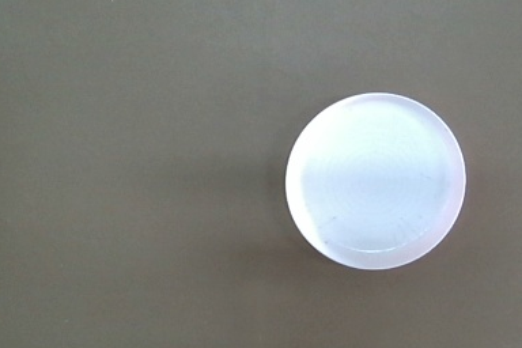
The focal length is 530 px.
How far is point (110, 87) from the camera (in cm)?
53.3
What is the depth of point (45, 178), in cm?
55.0
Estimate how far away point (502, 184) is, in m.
0.56
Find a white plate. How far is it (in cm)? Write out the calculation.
Location: (374, 170)
Edges: (312, 244), (438, 118)
Span in the image = √((438 - 312)² + (244 - 118)²) = 178 px
Actual span ≈ 18.4 cm
Distance = focal length × actual span / span in the image = 530 × 18.4 / 178 = 54.8 cm
